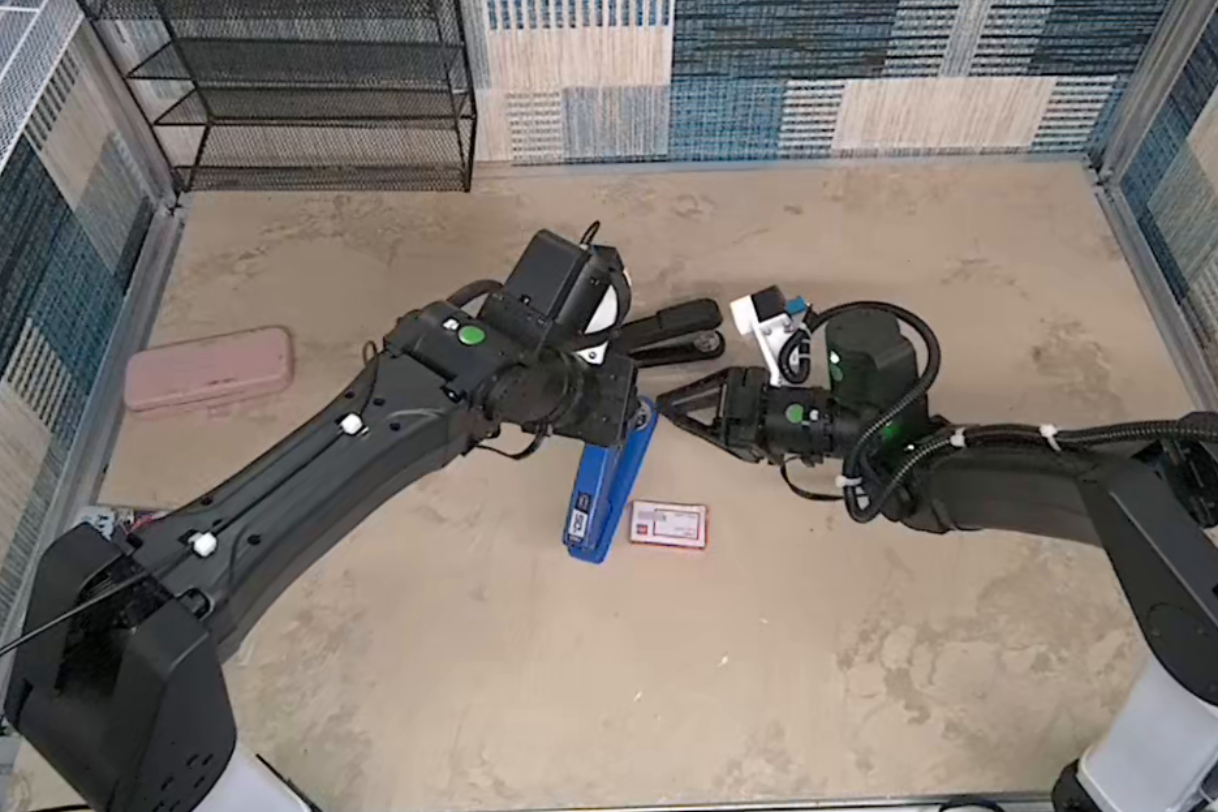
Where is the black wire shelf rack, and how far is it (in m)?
(272, 44), 1.131 m
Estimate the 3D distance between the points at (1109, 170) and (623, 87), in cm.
63.6
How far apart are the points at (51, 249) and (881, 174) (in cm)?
95.3
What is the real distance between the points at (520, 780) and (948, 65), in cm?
90.4
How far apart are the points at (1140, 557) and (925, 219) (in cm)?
74.4
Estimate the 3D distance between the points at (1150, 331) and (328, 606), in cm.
90.5
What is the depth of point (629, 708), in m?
0.833
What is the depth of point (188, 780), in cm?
46.3
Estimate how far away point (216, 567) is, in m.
0.450
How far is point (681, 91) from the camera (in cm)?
120.3
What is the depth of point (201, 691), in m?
0.436
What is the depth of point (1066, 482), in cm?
57.3
